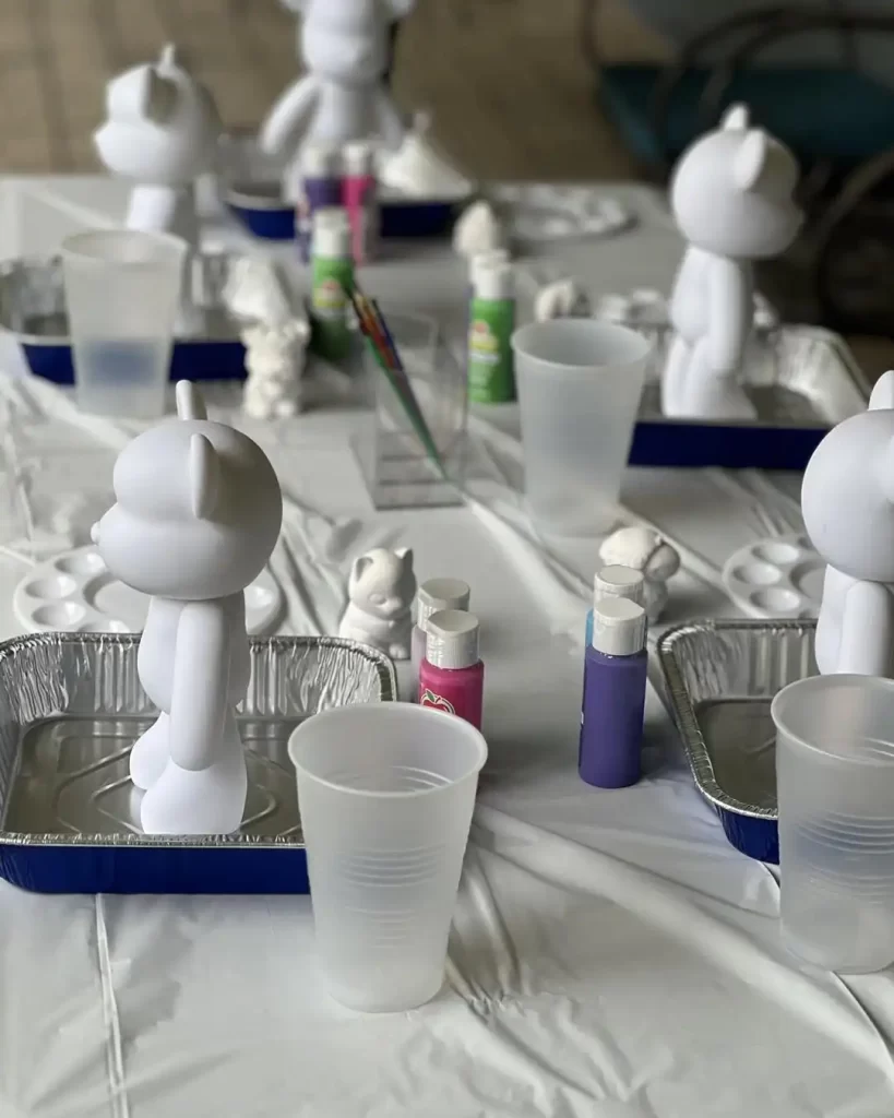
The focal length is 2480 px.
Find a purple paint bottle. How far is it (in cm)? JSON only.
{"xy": [614, 694], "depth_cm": 133.7}
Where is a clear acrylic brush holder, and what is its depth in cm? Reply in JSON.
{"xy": [397, 429], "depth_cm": 169.8}
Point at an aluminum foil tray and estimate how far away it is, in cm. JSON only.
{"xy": [735, 714], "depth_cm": 144.8}
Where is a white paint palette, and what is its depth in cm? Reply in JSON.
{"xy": [110, 599], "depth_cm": 151.0}
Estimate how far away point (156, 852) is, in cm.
122.8
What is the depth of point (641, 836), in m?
1.317
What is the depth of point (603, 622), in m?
1.323
